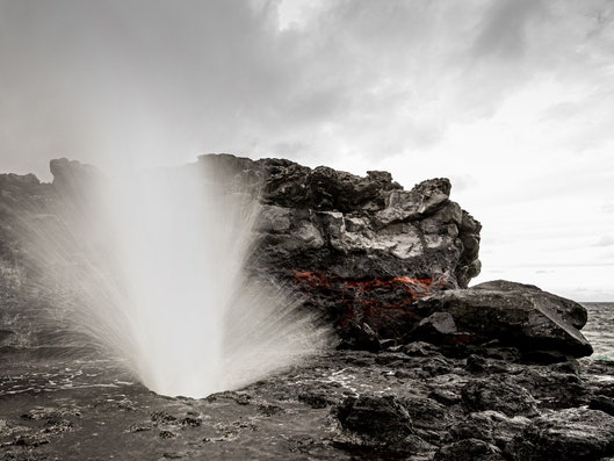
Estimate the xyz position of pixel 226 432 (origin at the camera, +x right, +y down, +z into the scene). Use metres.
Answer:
(-1.78, 4.43, 8.04)

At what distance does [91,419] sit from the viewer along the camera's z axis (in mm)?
8398

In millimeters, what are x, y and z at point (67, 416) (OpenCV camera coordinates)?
(-5946, 4637, 8504)

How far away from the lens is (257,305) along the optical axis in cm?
2550

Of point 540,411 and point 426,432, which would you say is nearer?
point 426,432

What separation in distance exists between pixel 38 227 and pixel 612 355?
1500 inches

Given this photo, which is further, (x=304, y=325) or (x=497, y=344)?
(x=304, y=325)

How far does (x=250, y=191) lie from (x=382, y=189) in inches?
440

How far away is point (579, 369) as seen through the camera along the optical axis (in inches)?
666

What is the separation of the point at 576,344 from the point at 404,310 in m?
9.47

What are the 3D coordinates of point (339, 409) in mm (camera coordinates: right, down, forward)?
(700, 4183, 9009)

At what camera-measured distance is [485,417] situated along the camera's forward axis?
850 centimetres

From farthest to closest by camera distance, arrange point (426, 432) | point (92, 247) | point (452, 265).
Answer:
point (452, 265)
point (92, 247)
point (426, 432)

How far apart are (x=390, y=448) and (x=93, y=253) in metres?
22.8

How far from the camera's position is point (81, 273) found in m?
22.6

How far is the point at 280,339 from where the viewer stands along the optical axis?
23149 mm

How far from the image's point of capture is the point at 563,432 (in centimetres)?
698

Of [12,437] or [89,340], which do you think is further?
[89,340]

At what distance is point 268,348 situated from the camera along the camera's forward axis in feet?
67.9

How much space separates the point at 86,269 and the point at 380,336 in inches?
781

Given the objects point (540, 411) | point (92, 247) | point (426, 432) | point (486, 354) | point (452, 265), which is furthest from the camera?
point (452, 265)

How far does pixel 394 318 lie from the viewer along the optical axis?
26543mm

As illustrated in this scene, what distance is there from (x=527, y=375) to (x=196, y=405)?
34.7 ft
